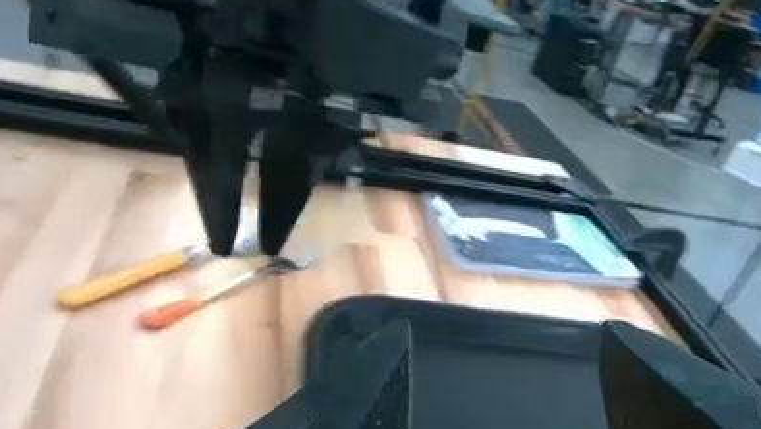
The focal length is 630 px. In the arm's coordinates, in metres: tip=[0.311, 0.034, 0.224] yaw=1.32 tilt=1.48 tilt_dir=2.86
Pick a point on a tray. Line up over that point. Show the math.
Tray: pixel (479, 358)
Where the gripper would land: below the image
Gap right in the image ≈ 0.078 m
Gap up in the image ≈ 0.324 m
Image right, in the arm's axes = (cos(yaw), sin(yaw)) = (cos(1.32), sin(1.32)) = (0.248, 0.969)
Image up, in the arm's axes = (-sin(yaw), cos(yaw)) = (-0.969, 0.248)
Move = gap right × image right + gap up × image up = 0.078 × (0.248, 0.969) + 0.324 × (-0.969, 0.248) = (-0.295, 0.156) m
New position = tip + move = (0.311, 0.034) + (-0.295, 0.156) = (0.016, 0.190) m
Distance to move = √((-0.295)² + 0.156²) = 0.334 m
Already lined up (within 0.02 m)? 0.334 ≥ 0.02, so no
